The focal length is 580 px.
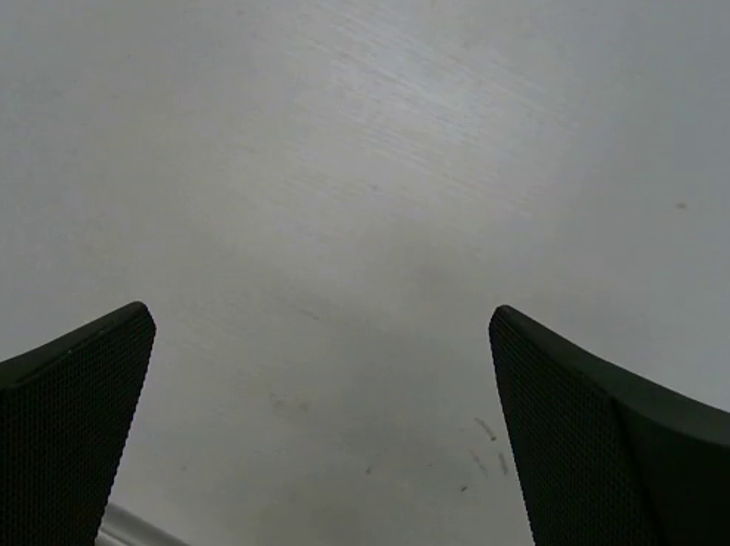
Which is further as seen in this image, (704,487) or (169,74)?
(169,74)

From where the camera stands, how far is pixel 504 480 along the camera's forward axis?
0.33m

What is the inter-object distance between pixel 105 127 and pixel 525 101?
238 millimetres

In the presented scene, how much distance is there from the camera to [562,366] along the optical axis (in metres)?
0.10

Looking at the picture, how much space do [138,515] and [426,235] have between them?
0.24m

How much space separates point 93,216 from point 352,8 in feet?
0.63

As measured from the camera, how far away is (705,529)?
0.215 feet

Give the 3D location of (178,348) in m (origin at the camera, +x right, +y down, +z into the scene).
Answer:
(-0.109, 0.044, 0.334)

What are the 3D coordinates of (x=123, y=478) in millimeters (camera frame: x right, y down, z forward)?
(-144, 123, 342)

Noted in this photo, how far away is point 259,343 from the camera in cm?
33.1

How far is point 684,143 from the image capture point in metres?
0.31

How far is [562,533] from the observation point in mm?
106

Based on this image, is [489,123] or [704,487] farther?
[489,123]

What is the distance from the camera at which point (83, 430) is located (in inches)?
4.34

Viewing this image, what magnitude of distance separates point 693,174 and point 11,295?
0.40 m

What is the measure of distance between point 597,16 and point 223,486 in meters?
0.34

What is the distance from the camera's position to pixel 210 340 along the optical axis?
333 millimetres

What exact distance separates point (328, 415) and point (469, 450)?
0.08m

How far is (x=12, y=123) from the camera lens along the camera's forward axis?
13.03 inches

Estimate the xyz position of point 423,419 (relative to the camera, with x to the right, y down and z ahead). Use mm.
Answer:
(32, 82, 328)

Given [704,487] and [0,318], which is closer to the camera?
[704,487]
